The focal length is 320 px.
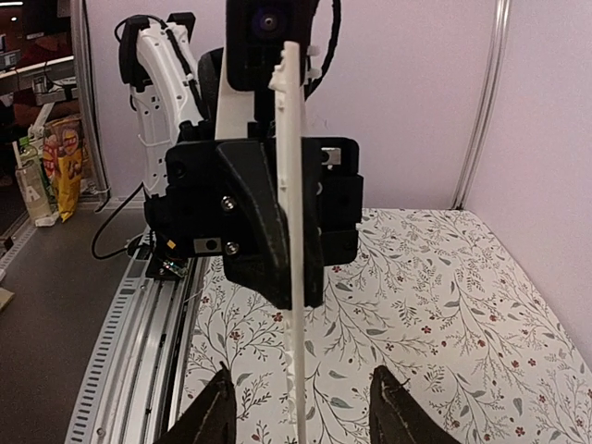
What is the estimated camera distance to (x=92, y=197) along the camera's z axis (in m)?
0.754

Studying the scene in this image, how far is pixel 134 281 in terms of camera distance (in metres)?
0.526

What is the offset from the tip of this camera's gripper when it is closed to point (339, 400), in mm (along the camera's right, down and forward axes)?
(54, 188, 279)

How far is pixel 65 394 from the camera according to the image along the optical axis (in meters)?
0.316

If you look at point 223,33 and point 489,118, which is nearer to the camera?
point 223,33

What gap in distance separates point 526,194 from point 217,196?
2.433 feet

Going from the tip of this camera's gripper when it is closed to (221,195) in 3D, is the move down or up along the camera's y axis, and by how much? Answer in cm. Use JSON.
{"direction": "up", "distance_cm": 6.3}

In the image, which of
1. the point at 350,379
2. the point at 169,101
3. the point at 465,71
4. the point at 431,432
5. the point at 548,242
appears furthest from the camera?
the point at 465,71

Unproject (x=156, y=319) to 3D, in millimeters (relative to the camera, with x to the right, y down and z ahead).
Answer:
(-229, 162, 462)

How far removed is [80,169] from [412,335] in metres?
0.854

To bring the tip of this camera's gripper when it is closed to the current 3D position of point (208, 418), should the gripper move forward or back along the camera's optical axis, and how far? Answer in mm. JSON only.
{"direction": "back", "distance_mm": 29}

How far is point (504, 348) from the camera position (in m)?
0.432

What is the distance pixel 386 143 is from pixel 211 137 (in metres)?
0.615

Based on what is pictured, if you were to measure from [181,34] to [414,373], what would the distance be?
1.829 ft

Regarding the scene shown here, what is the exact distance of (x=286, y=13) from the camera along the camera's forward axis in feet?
0.365

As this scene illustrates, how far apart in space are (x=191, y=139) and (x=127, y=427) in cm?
36.3

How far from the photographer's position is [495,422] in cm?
32.3

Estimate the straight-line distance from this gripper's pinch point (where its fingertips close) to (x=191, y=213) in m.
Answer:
0.095

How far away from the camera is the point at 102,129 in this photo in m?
0.673

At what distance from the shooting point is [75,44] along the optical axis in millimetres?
528

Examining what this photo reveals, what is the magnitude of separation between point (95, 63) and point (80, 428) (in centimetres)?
74.1

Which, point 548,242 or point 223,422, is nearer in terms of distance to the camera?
point 223,422

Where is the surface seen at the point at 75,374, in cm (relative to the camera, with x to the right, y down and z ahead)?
(-32.8, 22.8, 34.7)

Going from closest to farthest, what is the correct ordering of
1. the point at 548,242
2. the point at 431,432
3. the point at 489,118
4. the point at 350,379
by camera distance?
the point at 431,432 < the point at 350,379 < the point at 548,242 < the point at 489,118

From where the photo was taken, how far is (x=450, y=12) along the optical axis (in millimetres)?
591

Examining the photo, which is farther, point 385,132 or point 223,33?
point 385,132

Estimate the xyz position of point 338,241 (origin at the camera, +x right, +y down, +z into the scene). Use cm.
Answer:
(2.1, 1.1, 16.2)
